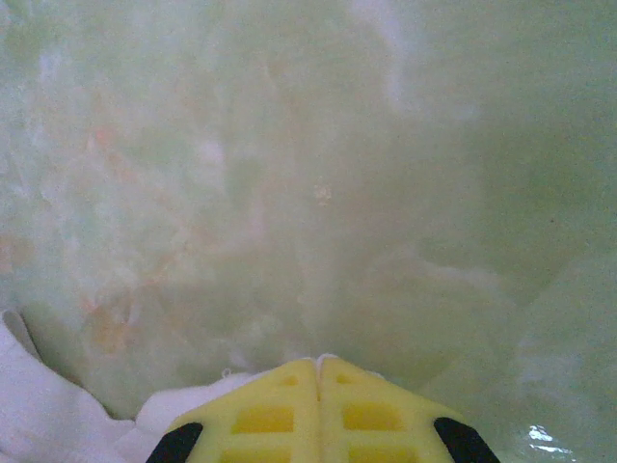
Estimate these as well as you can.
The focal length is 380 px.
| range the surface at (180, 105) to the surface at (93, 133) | 4.3 cm |
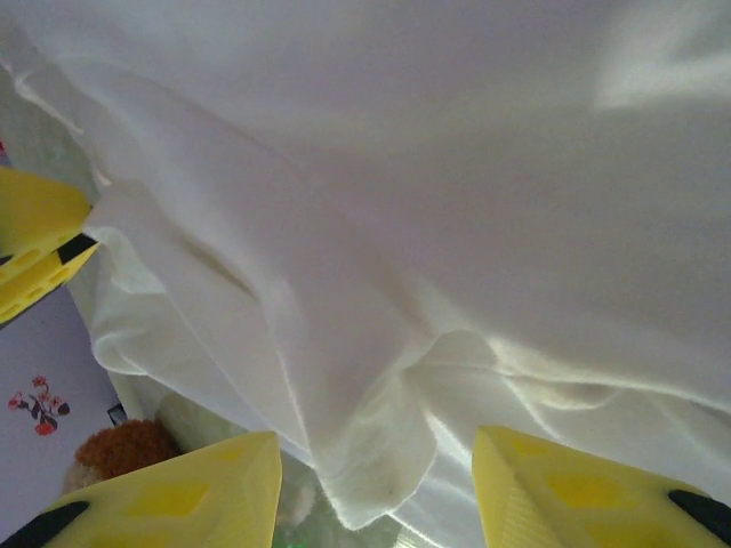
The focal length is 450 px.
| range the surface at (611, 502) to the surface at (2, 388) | 56.4 cm |
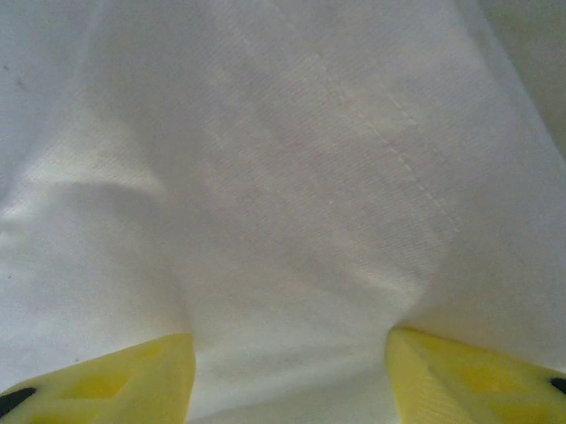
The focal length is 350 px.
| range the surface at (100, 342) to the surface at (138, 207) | 5.2 cm |
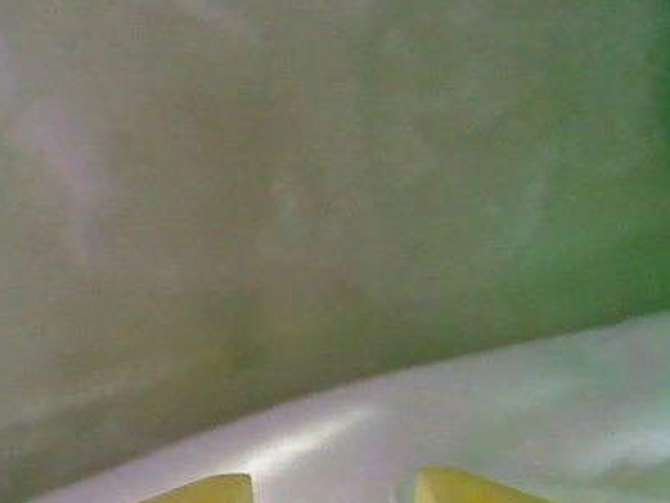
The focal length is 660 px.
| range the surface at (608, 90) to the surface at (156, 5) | 8.7 cm |
